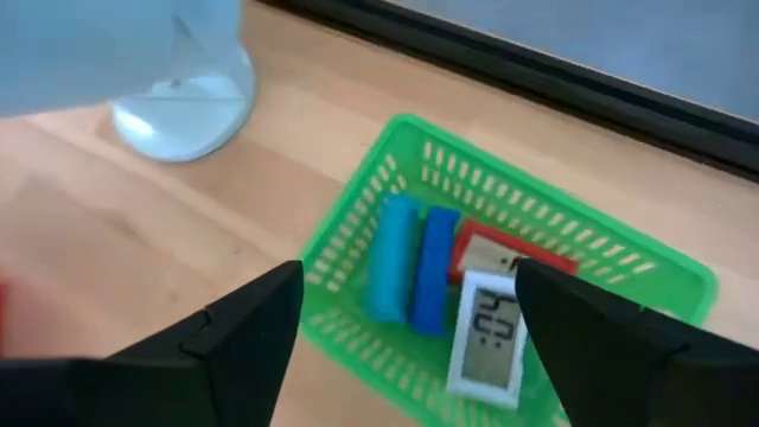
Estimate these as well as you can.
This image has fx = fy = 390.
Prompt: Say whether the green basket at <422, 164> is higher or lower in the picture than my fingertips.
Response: higher

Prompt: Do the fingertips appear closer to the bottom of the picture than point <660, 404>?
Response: no

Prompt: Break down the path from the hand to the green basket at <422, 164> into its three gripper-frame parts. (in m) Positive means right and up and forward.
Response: 0.013, 0.006, 0.108

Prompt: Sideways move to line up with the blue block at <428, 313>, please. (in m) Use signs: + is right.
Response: 0.014

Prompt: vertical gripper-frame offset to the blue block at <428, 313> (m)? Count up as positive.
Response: -0.056

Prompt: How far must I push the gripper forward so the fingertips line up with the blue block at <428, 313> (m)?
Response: 0.060

